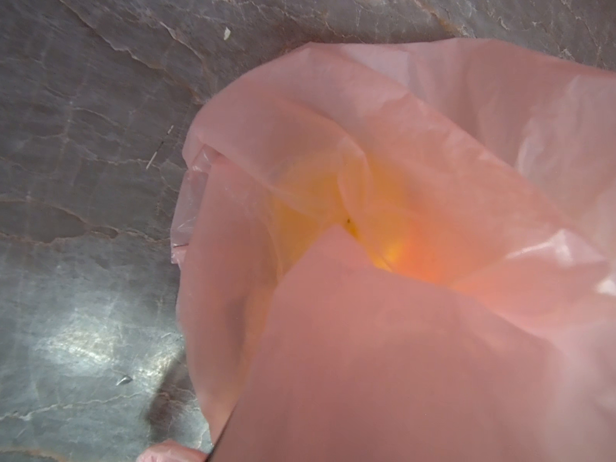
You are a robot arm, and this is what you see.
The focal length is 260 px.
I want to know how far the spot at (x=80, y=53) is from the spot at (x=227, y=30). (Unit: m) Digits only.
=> 0.071
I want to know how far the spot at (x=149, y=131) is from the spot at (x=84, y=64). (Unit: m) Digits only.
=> 0.037
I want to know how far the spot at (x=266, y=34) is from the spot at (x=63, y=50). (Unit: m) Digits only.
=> 0.099
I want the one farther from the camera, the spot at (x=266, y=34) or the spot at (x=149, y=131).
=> spot at (x=266, y=34)
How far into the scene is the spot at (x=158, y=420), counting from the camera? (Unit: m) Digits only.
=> 0.138
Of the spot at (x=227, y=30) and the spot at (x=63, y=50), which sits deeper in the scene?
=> spot at (x=227, y=30)
